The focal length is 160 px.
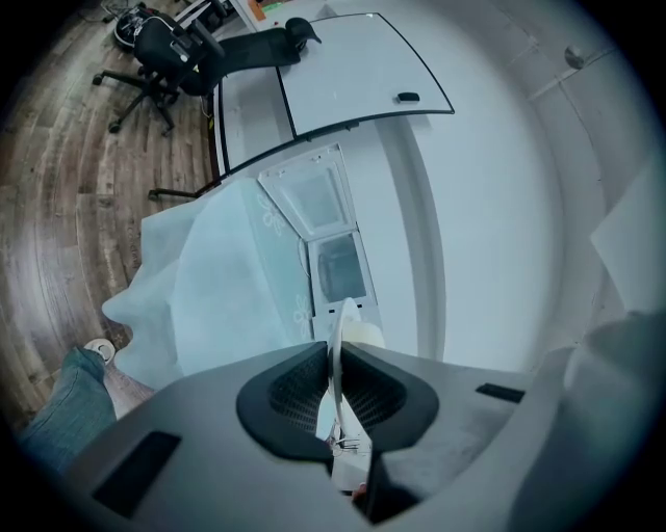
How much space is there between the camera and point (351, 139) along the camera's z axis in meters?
0.895

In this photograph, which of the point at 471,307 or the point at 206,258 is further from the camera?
the point at 471,307

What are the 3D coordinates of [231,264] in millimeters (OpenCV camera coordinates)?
(-195, -3, 271)

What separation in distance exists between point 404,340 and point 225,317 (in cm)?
134.4

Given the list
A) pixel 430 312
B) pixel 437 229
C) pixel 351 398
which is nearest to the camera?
pixel 351 398

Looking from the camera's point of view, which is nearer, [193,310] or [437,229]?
[193,310]

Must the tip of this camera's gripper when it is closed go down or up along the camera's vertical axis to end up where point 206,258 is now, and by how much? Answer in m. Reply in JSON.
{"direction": "up", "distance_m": 0.067}

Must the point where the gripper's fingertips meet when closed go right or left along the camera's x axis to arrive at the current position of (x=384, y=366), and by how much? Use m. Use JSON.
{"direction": "right", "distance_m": 0.018}

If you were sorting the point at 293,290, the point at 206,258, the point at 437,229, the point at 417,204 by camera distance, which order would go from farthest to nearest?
the point at 417,204
the point at 437,229
the point at 293,290
the point at 206,258

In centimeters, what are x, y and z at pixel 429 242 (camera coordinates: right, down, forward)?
(67.4, -16.7, 100.0)

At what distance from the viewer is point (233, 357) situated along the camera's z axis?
21.6 centimetres

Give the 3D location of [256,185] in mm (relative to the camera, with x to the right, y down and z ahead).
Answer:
(-227, -240, 408)

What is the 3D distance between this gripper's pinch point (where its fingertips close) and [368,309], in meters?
0.444

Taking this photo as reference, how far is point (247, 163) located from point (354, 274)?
82.8 cm

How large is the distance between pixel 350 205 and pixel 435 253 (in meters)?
0.757

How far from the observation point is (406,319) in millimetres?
1142

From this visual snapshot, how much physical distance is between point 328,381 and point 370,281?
51.7cm

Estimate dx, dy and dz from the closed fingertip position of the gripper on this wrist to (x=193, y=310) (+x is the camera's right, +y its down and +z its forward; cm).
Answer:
(-20.4, 0.8, 6.3)

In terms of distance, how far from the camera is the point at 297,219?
58.4 centimetres

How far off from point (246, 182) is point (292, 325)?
42.7cm

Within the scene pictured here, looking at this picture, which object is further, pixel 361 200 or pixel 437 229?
pixel 361 200

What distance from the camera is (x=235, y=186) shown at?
315mm

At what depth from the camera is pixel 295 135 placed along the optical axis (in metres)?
0.654

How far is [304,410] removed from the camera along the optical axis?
0.237 ft

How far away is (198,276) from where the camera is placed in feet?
0.636

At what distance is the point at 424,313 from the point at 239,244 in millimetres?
1294

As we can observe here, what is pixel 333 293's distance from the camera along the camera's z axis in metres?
0.640
